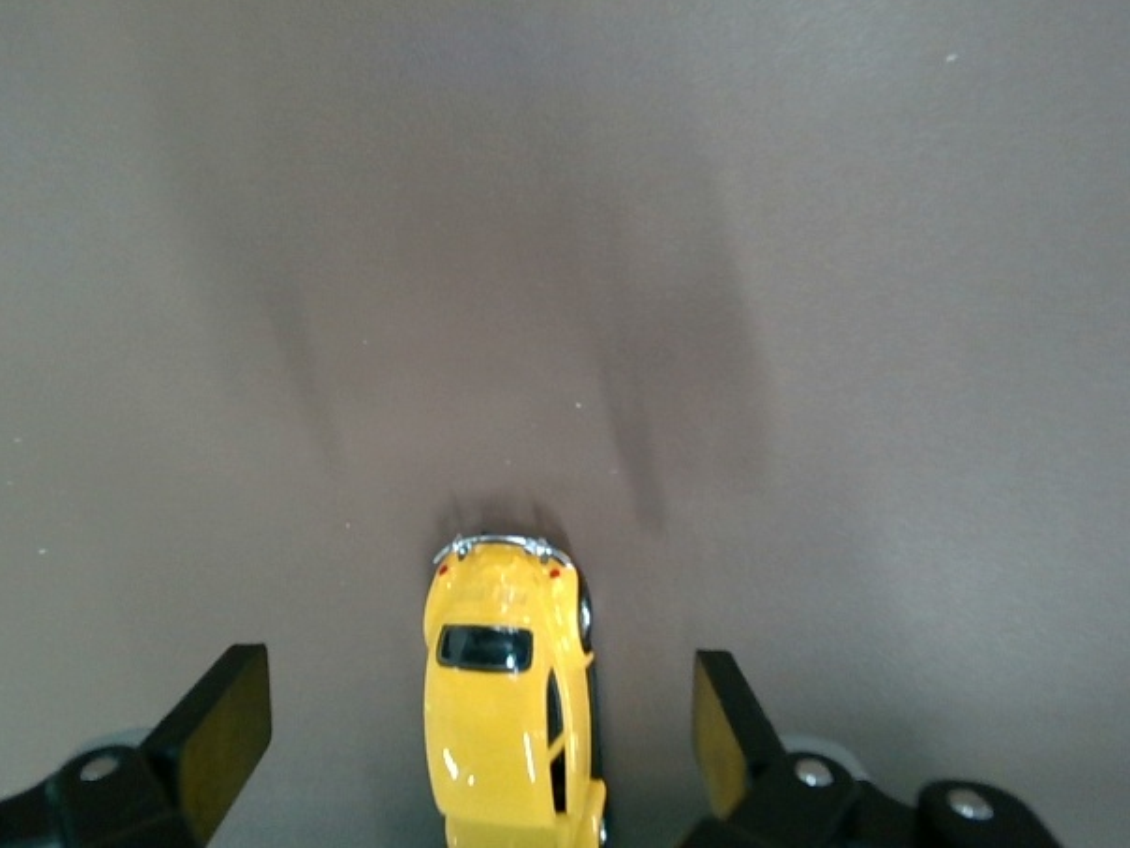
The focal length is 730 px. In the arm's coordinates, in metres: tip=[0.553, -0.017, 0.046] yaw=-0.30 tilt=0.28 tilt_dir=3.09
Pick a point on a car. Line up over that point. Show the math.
Car: pixel (513, 745)
Going straight down, the gripper lands at: (522, 609)
Error right in the image ≈ 0.000 m
Error up in the image ≈ -0.034 m
Image right, in the arm's axes = (cos(yaw), sin(yaw)) = (cos(-0.30), sin(-0.30)) = (0.955, -0.296)
Image up, in the arm's axes = (-sin(yaw), cos(yaw)) = (0.296, 0.955)
Move = error right × image right + error up × image up = 0.000 × (0.955, -0.296) + (-0.034) × (0.296, 0.955) = (-0.010, -0.032) m
New position = tip + move = (0.553, -0.017) + (-0.010, -0.032) = (0.543, -0.049) m
Length of the move = √((-0.010)² + (-0.032)²) = 0.034 m
Lined up to begin with (within 0.02 m)? 0.034 ≥ 0.02, so no
